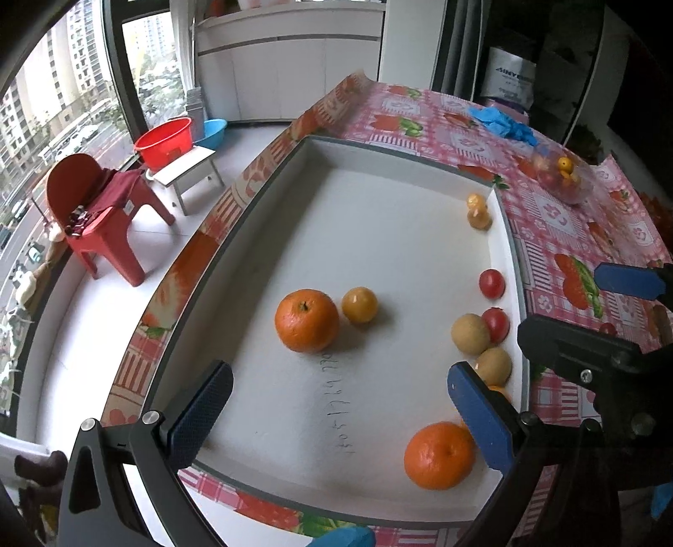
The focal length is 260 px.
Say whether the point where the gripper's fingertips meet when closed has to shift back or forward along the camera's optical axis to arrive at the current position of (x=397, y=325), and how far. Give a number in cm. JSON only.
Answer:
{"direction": "forward", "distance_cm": 4.3}

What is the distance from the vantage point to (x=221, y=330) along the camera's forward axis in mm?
165

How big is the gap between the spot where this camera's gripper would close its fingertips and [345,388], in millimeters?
33

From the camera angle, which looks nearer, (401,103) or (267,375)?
(267,375)

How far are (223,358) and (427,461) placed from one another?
5.42 inches

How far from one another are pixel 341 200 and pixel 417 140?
20.4cm

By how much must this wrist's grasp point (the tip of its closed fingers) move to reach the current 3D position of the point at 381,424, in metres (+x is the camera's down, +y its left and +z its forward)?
(0.047, -0.026, 0.009)

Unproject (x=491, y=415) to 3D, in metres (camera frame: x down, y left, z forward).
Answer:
(0.042, -0.050, 0.067)

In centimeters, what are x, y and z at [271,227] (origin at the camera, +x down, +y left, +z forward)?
(-5.3, 5.9, 21.6)

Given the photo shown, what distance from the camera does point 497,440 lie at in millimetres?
60

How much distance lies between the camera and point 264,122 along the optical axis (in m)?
1.502

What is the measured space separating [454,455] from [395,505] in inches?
1.98

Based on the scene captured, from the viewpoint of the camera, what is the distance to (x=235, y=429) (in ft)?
0.434

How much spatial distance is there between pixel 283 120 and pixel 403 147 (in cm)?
148.3

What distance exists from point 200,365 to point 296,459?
87mm

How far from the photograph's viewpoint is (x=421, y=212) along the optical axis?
238 mm

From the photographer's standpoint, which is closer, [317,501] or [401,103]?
[317,501]

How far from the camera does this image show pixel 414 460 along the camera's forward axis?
0.109 m

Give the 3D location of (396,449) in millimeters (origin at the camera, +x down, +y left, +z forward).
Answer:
(96, -34, 131)

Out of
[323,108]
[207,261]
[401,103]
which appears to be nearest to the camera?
[207,261]

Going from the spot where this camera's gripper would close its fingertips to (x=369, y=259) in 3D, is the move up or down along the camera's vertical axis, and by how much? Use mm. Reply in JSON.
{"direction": "up", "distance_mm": 57}

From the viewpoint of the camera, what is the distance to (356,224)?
0.731 ft

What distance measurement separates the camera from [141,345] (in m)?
0.131

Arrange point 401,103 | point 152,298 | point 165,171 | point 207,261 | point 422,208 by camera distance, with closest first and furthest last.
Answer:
point 152,298 < point 207,261 < point 422,208 < point 401,103 < point 165,171

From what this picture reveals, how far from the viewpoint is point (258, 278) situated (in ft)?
0.617

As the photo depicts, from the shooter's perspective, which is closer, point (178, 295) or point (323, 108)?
point (178, 295)

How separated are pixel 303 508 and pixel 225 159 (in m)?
1.570
